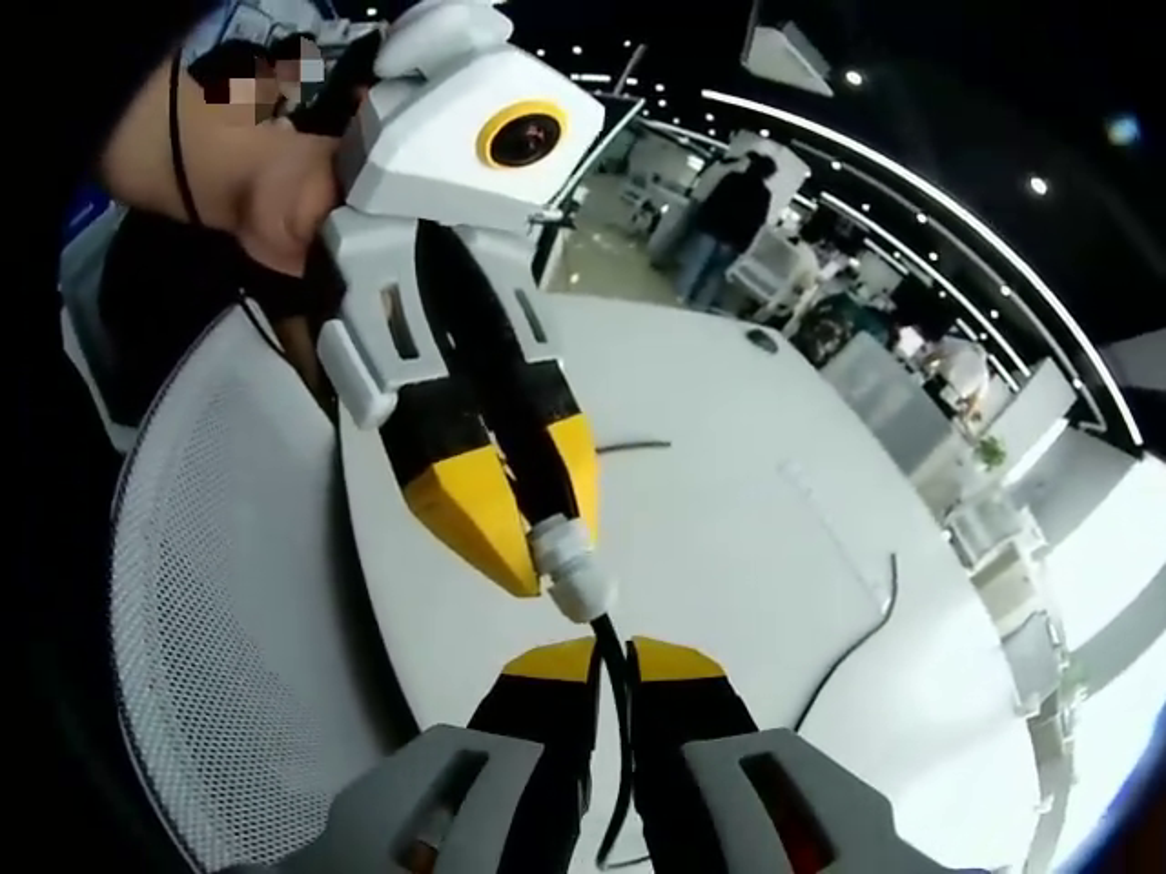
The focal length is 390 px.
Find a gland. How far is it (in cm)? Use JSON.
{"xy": [574, 570], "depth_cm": 11.0}
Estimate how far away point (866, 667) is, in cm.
35.6
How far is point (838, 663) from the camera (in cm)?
34.7
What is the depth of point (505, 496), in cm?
10.7
